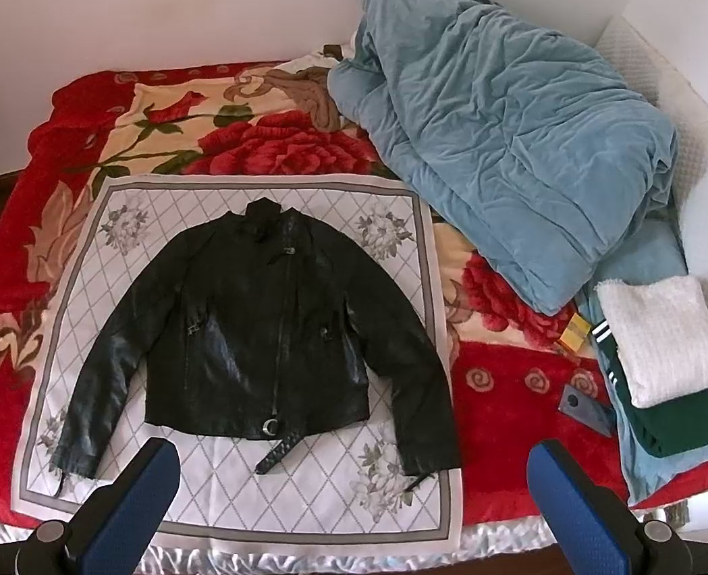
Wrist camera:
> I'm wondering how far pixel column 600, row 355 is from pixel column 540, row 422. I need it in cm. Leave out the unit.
23.5
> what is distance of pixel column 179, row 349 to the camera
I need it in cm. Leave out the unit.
72.3
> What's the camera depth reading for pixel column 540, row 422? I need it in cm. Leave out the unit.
72.8
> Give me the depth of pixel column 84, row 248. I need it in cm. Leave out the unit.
81.5
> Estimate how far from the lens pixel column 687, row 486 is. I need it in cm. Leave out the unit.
67.0
